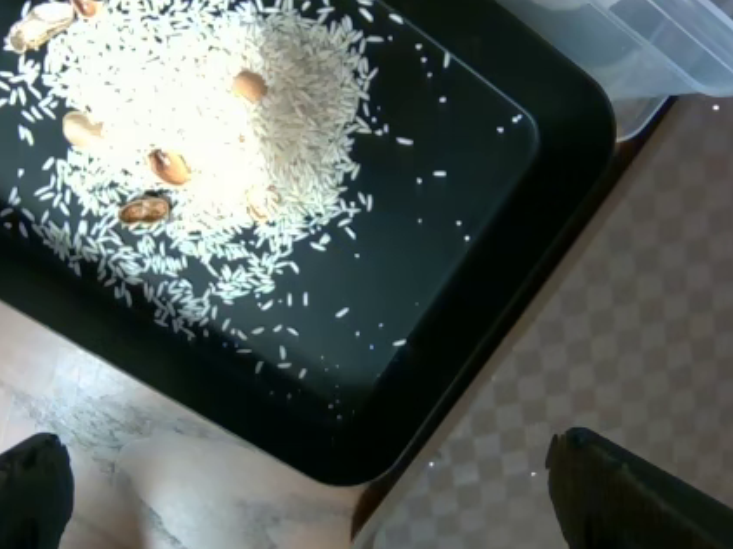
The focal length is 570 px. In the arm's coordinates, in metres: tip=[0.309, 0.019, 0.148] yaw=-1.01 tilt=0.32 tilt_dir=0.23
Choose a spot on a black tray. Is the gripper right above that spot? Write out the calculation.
Black tray: at (339, 419)
Spot straight below the gripper: (265, 285)
Offset right in the picture ≈ 0.035 m
Offset up in the picture ≈ -0.063 m
Picture right, in the arm's axes = (cos(yaw), sin(yaw)) = (cos(-1.01), sin(-1.01)) = (0.532, -0.847)
Picture up, in the arm's axes = (-sin(yaw), cos(yaw)) = (0.847, 0.532)
Move = offset right × picture right + offset up × picture up = 0.035 × (0.532, -0.847) + (-0.063) × (0.847, 0.532) = (-0.035, -0.063) m
Goal = tip + move = (0.309, 0.019) + (-0.035, -0.063) = (0.274, -0.044) m
Distance to move = √((-0.035)² + (-0.063)²) = 0.072 m
Lined up (within 0.02 m)? 0.072 ≥ 0.02, so no
